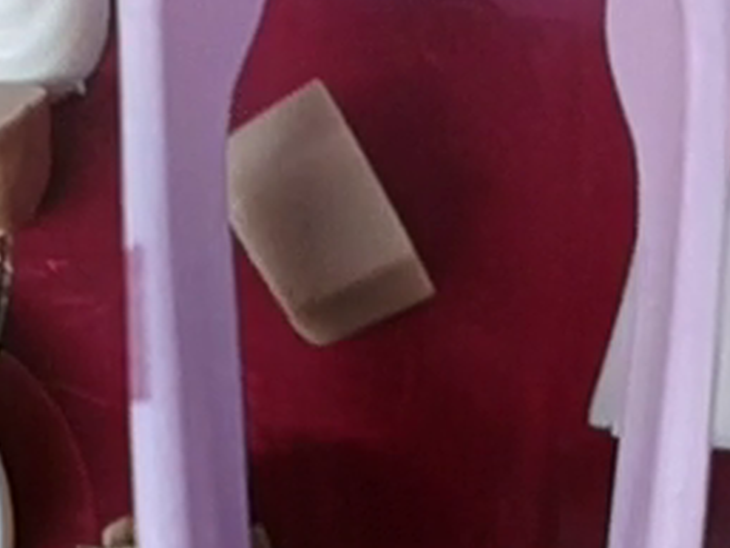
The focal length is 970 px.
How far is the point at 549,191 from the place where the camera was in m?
0.12

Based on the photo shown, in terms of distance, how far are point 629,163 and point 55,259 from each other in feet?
0.24

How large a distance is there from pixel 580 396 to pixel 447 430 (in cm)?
1.7

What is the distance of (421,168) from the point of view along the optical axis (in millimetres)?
120

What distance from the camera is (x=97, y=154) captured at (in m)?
0.12

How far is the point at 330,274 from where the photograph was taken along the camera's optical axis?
0.10m

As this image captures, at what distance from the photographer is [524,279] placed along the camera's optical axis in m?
0.12

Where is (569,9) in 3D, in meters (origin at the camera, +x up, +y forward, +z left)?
(0.035, 0.122, -0.026)

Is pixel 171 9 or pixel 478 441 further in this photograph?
pixel 478 441

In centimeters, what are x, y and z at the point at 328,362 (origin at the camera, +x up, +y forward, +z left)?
(-1.1, 11.7, 0.4)

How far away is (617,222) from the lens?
0.12 metres

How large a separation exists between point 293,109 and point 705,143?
4.6cm

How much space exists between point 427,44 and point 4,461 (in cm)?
7.6

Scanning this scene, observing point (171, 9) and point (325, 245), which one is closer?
point (171, 9)

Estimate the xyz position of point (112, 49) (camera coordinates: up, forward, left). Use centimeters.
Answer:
(3.0, 12.4, 3.4)

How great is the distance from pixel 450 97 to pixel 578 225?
23 mm

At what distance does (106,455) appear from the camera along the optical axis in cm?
11.6

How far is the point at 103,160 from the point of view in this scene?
12.2 cm

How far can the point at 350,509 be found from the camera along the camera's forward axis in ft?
0.37
